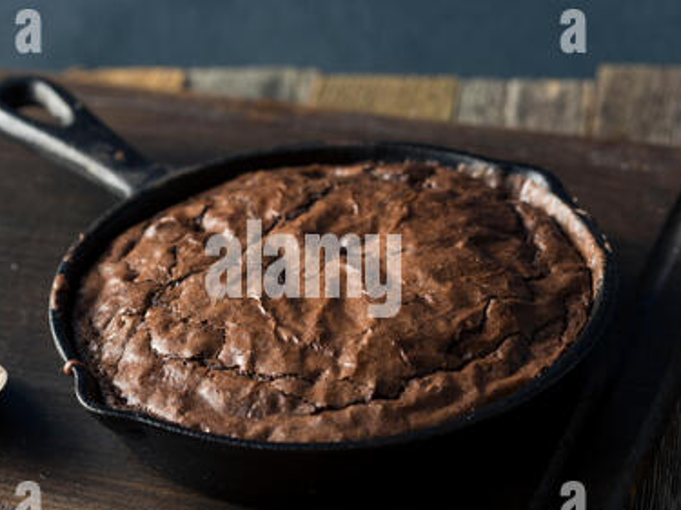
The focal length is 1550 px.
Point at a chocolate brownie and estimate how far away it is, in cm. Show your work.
Location: (333, 343)
Endpoints: (78, 336), (598, 282)
Span in the image = sqrt((598 - 78)^2 + (336 - 282)^2) = 523 px
True span: about 18.1 cm
Depth = focal length * true span / span in the image = 1550 * 18.1 / 523 = 53.6 cm
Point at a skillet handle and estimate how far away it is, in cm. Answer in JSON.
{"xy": [68, 135], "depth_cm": 65.8}
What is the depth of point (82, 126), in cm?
66.3
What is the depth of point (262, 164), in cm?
64.0
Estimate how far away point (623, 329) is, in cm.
60.7
